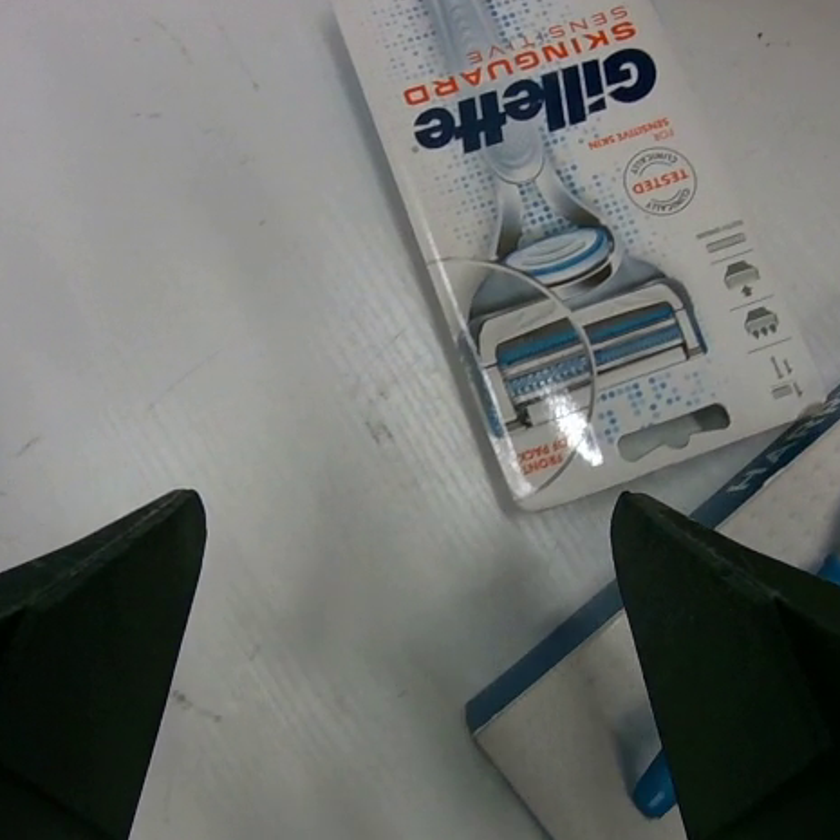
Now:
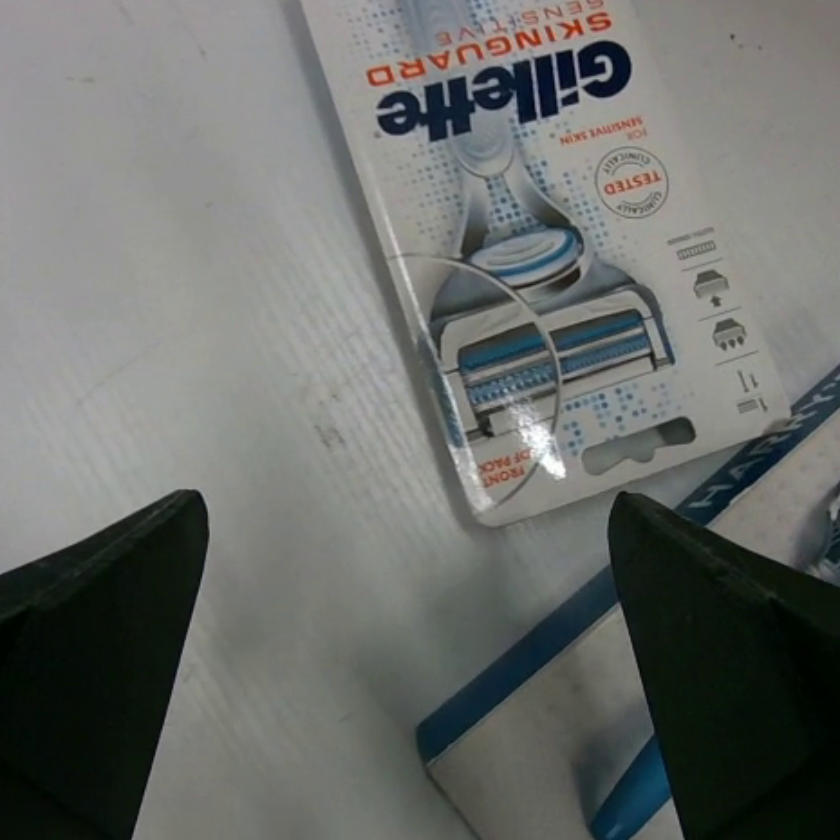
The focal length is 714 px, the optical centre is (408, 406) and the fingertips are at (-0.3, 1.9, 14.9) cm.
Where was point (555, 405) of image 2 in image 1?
[590, 395]
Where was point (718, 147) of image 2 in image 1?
[747, 143]
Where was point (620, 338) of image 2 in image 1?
[652, 330]
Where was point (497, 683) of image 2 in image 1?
[541, 659]
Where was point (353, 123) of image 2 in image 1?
[392, 140]
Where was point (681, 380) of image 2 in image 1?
[715, 368]
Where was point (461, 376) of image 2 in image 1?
[499, 371]
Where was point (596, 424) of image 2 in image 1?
[631, 412]
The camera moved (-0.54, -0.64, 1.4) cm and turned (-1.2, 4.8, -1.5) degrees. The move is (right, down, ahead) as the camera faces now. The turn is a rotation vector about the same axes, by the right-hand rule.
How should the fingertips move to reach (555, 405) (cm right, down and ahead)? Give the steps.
In image 1: (590, 395)
Lens distortion: small
Without the rotation = (590, 395) rotated by (1.2, -4.8, 1.5) degrees = (528, 384)
Shift in x = 528 - 555 = -27 px
Pixels from centre = 528 - 408 = 120 px
Depth = (focal length * move right - pixels from centre * move ahead) / shift = (714 * (-0.54) - 120 * 1.4) / (-27) = (-385.56 - 168) / (-27) = -553.56 / (-27) = 20.5 cm
Right of the camera = (x - centre x) * depth / focal length = (555 - 408) * 20.5 / 714 = 4.2 cm
Down from the camera = (y - centre y) * depth / focal length = (405 - 406) * 20.5 / 714 = 0.0 cm
Offset = (right, down, depth) - fingertips = (4.2, 0.0, 20.5) - (-0.3, 1.9, 14.9) = (4.5, -1.9, 5.6) cm
Between the fingers? no
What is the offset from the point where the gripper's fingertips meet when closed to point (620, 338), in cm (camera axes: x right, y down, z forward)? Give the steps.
In image 1: (652, 330)
Lens distortion: small
Without the rotation = (652, 330) rotated by (1.2, -4.8, 1.5) degrees = (589, 322)
Shift in x = 589 - 620 = -31 px
Pixels from centre = 589 - 408 = 181 px
Depth = (focal length * move right - pixels from centre * move ahead) / shift = (714 * (-0.54) - 181 * 1.4) / (-31) = (-385.56 - 253.4) / (-31) = -638.96 / (-31) = 20.6 cm
Right of the camera = (x - centre x) * depth / focal length = (620 - 408) * 20.6 / 714 = 6.1 cm
Down from the camera = (y - centre y) * depth / focal length = (338 - 406) * 20.6 / 714 = -2.0 cm
Offset = (right, down, depth) - fingertips = (6.1, -2.0, 20.6) - (-0.3, 1.9, 14.9) = (6.4, -3.9, 5.7) cm
Between the fingers? no
